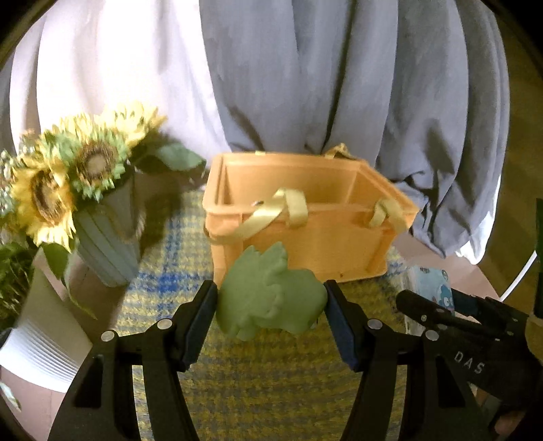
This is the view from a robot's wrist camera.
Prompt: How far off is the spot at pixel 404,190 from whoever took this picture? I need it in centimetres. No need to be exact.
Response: about 44 cm

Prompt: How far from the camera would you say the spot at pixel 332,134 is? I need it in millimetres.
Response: about 345 mm

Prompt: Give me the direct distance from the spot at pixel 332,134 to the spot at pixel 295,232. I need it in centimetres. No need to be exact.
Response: about 22 cm

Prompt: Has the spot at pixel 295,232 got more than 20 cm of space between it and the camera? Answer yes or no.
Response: yes

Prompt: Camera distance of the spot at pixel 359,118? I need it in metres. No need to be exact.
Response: about 0.31 m

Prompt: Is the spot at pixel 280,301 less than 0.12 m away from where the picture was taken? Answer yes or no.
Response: yes

